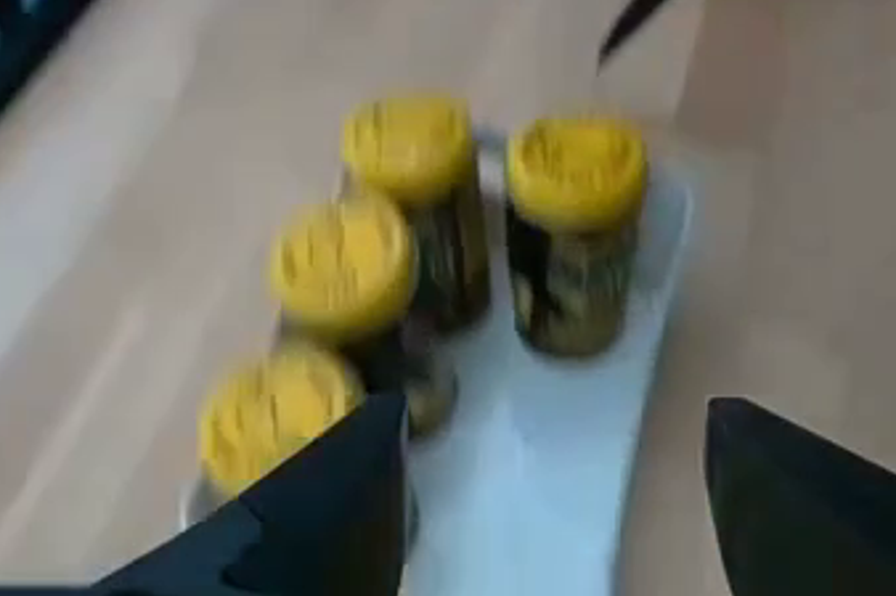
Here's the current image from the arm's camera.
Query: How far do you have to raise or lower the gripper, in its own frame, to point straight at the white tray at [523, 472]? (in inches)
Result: 5.3 down
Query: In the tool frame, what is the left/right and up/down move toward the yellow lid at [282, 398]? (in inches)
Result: 2.5 left, 2.5 down
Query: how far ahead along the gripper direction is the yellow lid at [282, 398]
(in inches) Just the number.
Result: 5.2
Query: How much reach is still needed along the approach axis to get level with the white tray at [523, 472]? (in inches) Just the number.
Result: 8.1
